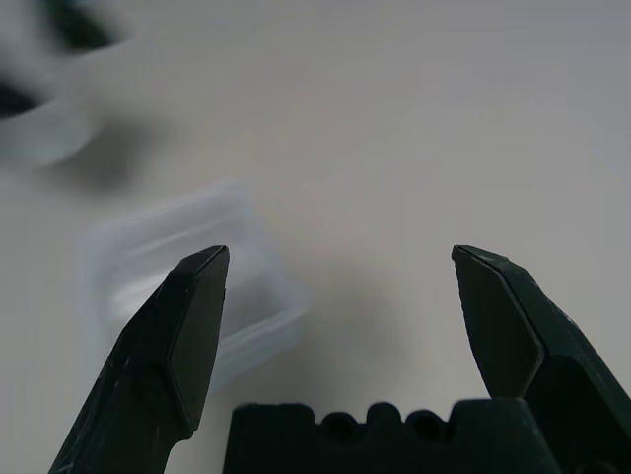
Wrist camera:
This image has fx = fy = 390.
what is distance of point (353, 181) to the camera
Use meters. Leave out the unit.
=> 0.304
Depth check: which is nearer the camera, point (99, 356) or point (541, 201)?
=> point (99, 356)
Need depth of point (158, 229) from the camera. Use meters. Leave out the unit.
=> 0.275
How far is point (406, 236) beyond point (495, 327) as seen from the camera, in meters? Leave out the unit.
=> 0.169
How far does the camera sit from point (267, 210), in meters? Leave out the unit.
=> 0.281
